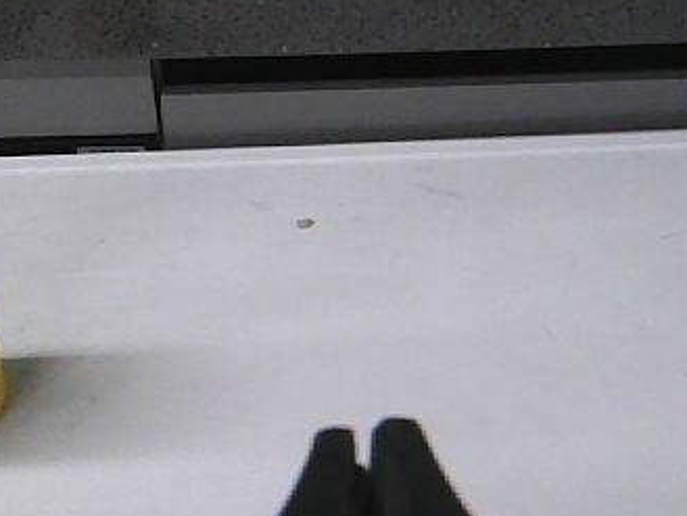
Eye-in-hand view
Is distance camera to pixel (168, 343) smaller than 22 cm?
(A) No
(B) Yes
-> (A) No
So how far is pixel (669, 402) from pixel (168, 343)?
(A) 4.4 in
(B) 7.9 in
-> (B) 7.9 in
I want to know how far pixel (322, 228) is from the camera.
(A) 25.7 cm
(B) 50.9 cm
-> (B) 50.9 cm
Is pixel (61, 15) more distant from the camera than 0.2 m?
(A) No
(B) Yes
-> (B) Yes
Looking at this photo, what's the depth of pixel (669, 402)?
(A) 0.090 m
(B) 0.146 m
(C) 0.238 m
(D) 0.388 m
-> (D) 0.388 m
